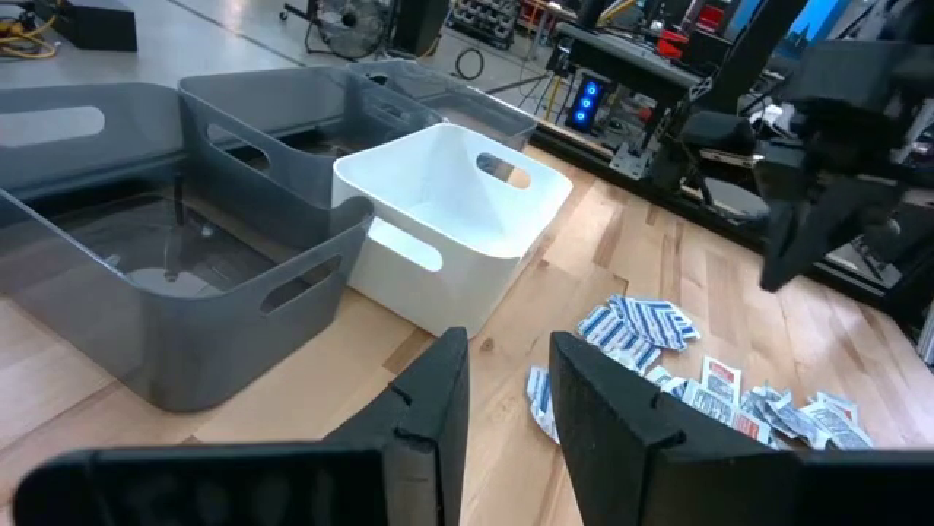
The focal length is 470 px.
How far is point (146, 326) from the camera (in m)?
0.209
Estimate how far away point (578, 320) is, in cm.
43.1
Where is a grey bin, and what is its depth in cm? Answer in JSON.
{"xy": [177, 263], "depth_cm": 32.8}
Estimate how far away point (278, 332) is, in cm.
26.0
